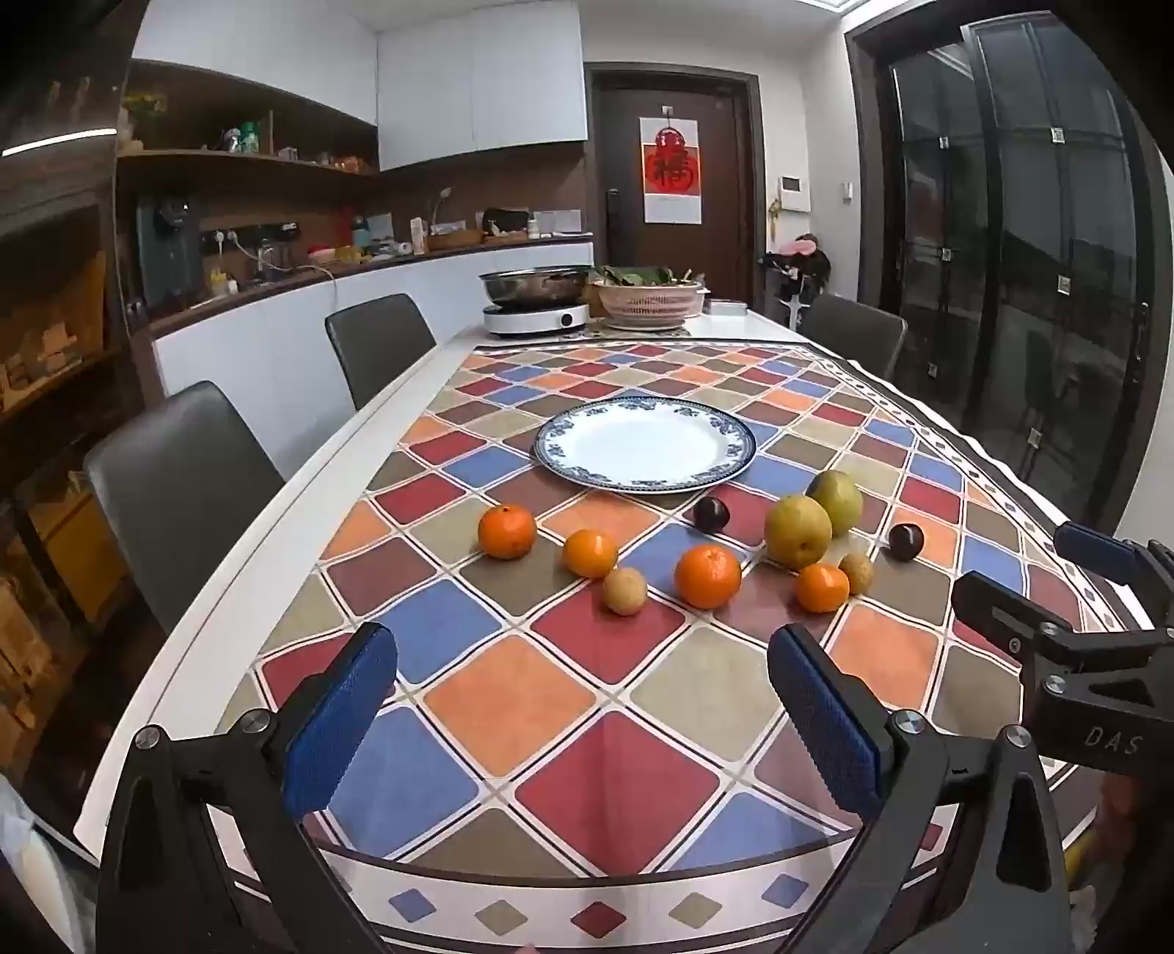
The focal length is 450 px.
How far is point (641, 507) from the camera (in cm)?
35.7
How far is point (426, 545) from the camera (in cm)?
33.0
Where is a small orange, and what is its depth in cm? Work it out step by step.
Position in the image: (706, 574)
Edge pixels: (708, 544), (708, 609)
Span in pixels = 609 - 544 = 65 px
Actual span: about 3.8 cm
Distance from the camera = focal length * actual span / span in pixels = 450 * 3.8 / 65 = 26.3 cm
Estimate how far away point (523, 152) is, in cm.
167.9
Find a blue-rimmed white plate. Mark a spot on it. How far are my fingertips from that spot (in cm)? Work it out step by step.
Where the fingertips would meet: pixel (580, 617), depth: about 13.1 cm
Blue-rimmed white plate: pixel (633, 445), depth: about 44.7 cm
Forward = object depth - fingertip depth = 44.7 - 13.1 = 31.6 cm
Right of the fingertips: about 5.2 cm
Down from the fingertips: about -8.9 cm
Distance = sqrt(forward^2 + right^2 + down^2) = sqrt(31.6^2 + 5.2^2 + (-8.9)^2) = 33.2 cm
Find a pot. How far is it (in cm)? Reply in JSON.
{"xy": [556, 286], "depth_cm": 88.0}
